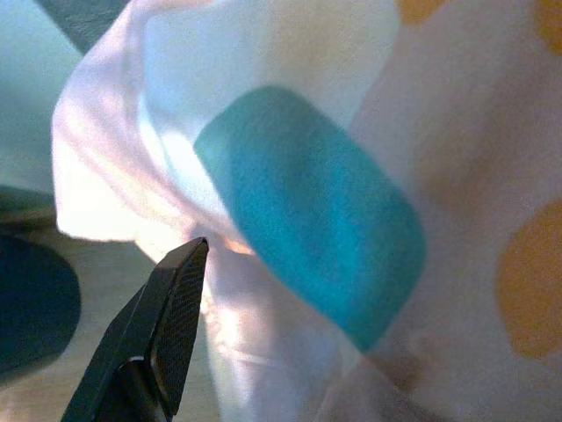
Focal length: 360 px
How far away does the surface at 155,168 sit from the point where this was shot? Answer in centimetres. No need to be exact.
12 centimeters
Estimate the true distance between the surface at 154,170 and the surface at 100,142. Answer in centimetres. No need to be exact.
3 centimeters
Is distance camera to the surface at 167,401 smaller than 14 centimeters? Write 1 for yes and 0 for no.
1
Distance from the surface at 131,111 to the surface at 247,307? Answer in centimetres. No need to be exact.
8 centimeters
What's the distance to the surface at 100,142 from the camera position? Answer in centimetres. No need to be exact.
13 centimeters
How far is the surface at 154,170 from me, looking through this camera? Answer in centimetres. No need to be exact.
12 centimeters
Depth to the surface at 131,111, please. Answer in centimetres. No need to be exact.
12 centimeters
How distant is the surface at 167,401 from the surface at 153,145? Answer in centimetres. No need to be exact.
7 centimeters
